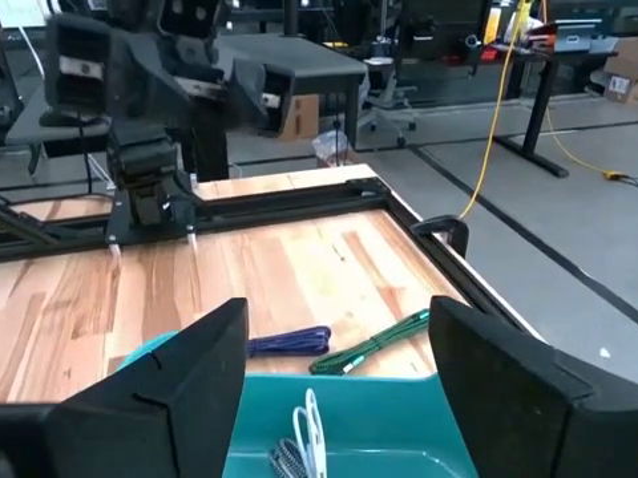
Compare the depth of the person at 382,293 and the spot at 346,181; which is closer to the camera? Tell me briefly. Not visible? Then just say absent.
absent

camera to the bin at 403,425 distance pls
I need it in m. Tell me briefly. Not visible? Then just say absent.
The camera is separated from the bin at 403,425 by 0.353 metres.

